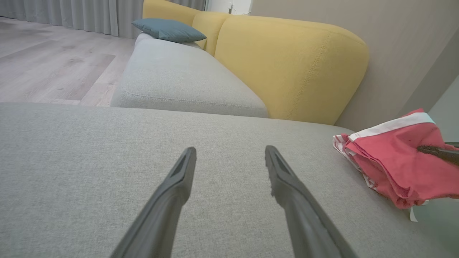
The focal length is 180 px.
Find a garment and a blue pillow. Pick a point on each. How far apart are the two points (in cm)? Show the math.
Garment: at (394, 157), depth ≈ 29.7 cm
Blue pillow: at (169, 30), depth ≈ 140.7 cm
Offset in the image plane ≈ 119.2 cm
Depth offset = 140.7 − 29.7 = 111.0 cm
Distance = √(offset in the image plane² + depth offset²) = √(119.2² + 111.0²) = 162.9 cm
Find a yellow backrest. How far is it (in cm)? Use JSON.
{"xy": [287, 64], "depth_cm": 69.3}
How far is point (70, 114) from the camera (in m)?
0.30
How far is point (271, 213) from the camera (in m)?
0.22
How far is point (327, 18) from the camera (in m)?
0.89
